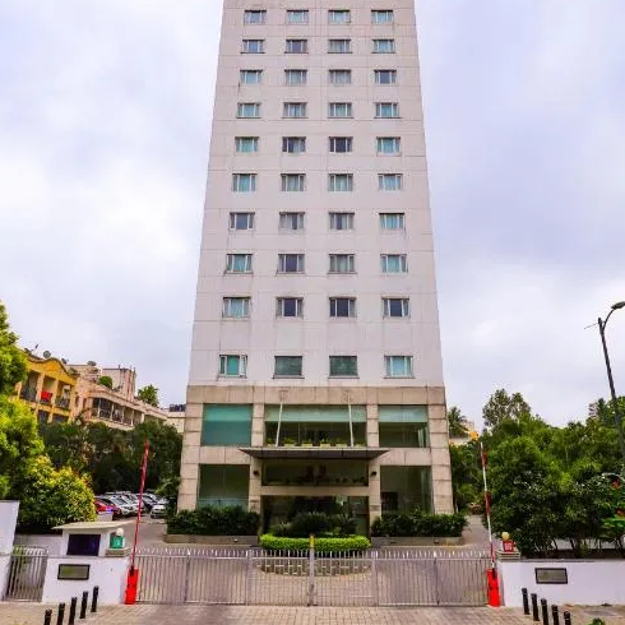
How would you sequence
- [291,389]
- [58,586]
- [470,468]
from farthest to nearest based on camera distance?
[470,468] > [291,389] > [58,586]

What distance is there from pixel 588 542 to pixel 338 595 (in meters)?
9.15

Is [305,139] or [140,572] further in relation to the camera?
[305,139]

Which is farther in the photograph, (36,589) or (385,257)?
(385,257)

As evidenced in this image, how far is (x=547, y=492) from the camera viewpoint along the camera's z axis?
19894 mm

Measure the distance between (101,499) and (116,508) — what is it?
3.76 meters

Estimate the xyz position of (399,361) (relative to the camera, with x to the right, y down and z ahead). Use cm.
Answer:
(553, 307, 3619)

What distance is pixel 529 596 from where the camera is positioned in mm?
17814

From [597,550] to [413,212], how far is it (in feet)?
78.9

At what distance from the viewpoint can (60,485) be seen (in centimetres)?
2311

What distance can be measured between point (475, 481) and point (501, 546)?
34200 mm

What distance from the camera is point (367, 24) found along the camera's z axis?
43357mm

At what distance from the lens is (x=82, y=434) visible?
54.9 metres

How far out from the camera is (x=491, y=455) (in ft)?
76.8

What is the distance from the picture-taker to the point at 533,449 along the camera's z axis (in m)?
21.6

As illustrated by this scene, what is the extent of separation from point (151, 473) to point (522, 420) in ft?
147

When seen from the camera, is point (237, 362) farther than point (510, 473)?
Yes

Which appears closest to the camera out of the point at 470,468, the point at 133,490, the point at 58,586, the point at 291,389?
the point at 58,586

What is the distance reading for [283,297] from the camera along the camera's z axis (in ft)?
122

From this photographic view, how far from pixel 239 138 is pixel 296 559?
1206 inches

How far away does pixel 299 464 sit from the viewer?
34753 mm

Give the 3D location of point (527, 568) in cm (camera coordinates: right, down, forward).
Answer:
(669, 793, 1811)

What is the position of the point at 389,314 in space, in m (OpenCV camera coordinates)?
(5.01, 0.09, 36.98)
